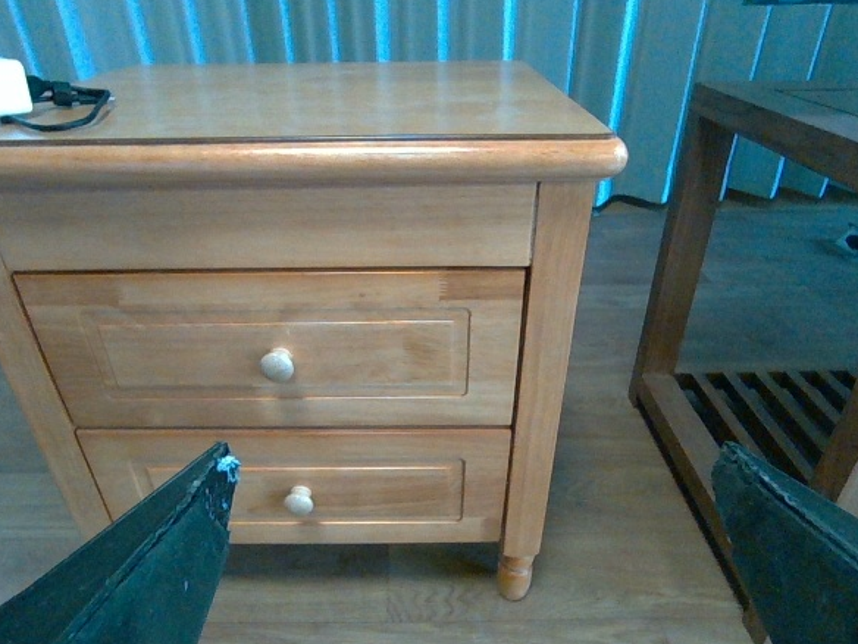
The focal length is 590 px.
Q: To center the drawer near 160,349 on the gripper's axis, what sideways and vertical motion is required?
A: 205mm left and 171mm down.
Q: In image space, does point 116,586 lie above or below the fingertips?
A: Below.
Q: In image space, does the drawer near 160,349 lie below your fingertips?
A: No.
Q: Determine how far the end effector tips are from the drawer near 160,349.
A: Approximately 405mm.
